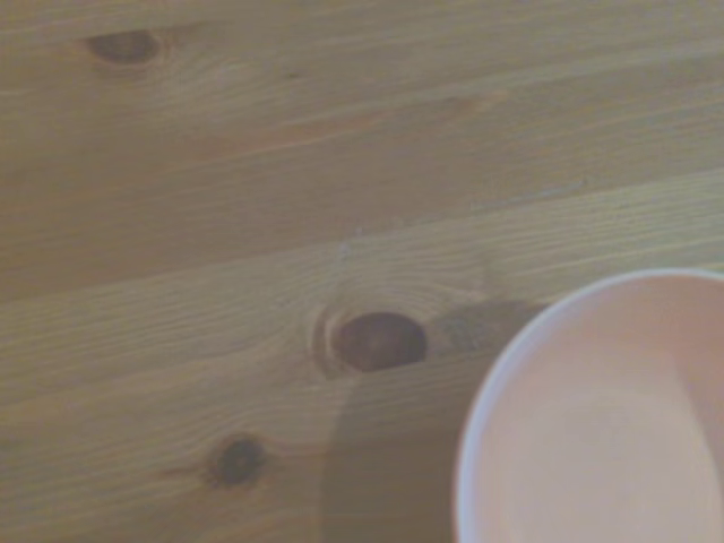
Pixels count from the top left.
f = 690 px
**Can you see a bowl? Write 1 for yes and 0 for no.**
1

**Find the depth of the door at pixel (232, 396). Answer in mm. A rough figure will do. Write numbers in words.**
can't see any door

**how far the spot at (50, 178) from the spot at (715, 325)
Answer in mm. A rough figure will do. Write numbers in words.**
two hundred twenty-eight millimetres

